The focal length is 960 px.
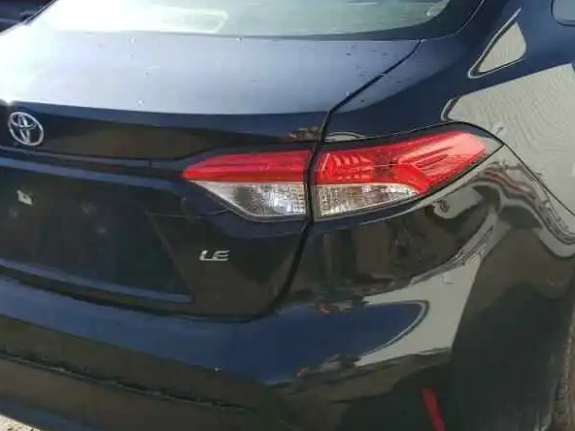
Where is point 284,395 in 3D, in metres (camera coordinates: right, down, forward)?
(-0.01, 0.38, 2.05)

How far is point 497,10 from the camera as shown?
2.39 metres

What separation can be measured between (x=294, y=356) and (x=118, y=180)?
21.8 inches

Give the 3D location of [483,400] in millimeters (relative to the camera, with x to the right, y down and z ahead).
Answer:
(454, 431, 2187)

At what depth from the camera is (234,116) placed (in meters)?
2.06

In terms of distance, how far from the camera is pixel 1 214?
246 centimetres

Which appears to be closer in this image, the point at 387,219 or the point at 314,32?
the point at 387,219

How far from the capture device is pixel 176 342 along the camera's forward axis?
2151 millimetres

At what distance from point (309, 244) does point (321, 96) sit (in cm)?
32

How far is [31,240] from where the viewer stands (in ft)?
7.87

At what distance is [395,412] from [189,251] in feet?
1.86

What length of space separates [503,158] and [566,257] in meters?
0.35

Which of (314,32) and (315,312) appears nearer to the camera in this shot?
(315,312)

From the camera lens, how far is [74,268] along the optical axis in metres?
2.33

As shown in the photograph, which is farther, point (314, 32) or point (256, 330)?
point (314, 32)

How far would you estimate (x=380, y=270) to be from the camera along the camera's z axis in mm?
2023

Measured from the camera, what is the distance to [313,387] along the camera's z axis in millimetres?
2032

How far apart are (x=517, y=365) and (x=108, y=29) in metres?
1.45

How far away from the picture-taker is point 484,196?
212 cm

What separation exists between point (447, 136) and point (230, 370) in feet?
2.26

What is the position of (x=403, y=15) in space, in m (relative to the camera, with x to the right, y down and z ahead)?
(0.30, -0.51, 2.45)
